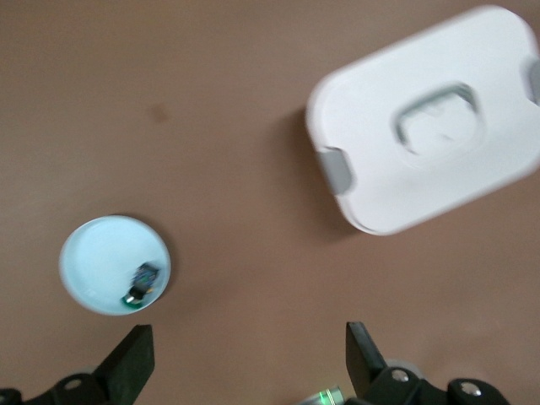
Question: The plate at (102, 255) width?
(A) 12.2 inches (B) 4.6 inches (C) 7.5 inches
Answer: C

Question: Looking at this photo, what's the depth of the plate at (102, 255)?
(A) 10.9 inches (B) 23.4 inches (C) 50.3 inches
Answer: B

